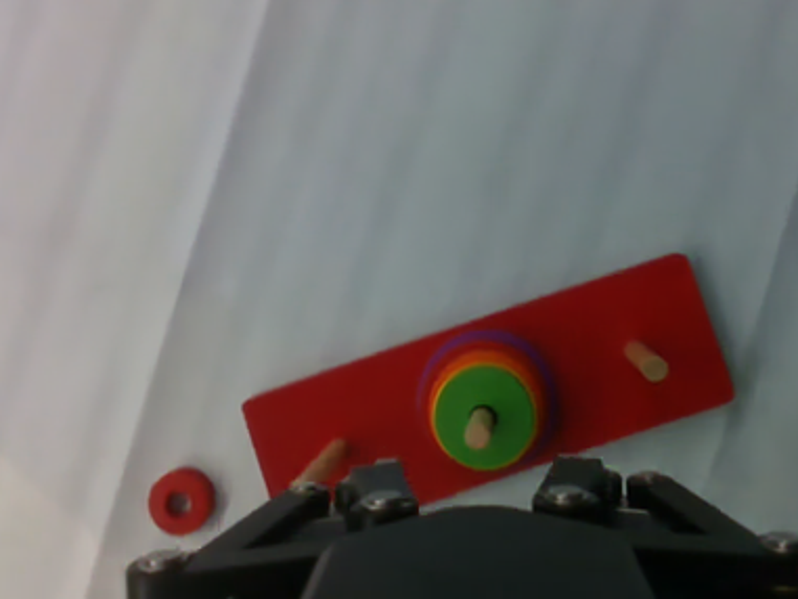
Width of the tiny green disc at x=482, y=386 greater than 50 mm?
(1) No
(2) Yes
-> (1) No
How distant is the tiny green disc at x=482, y=386 from the red base board at x=352, y=403?
(1) 108 mm
(2) 35 mm
(3) 61 mm
-> (3) 61 mm
how far away is the red base board at x=352, y=403 from the camera in this shot
(1) 358 mm
(2) 535 mm
-> (1) 358 mm
From where this photo was taken, how far away is the tiny green disc at x=482, y=386?
(1) 324 mm
(2) 153 mm
-> (1) 324 mm
